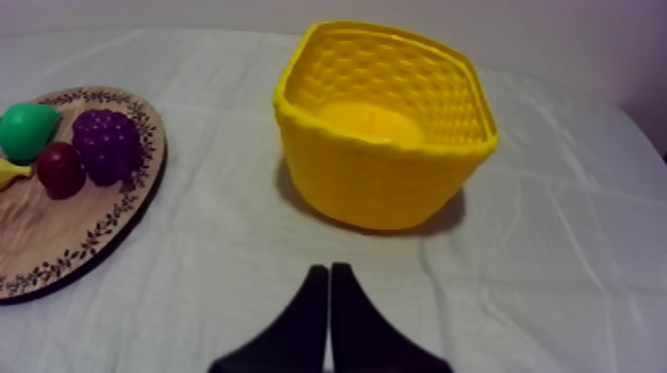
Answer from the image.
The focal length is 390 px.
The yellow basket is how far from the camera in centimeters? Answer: roughly 46.6 centimetres
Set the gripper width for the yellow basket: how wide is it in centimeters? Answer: roughly 16.6 centimetres
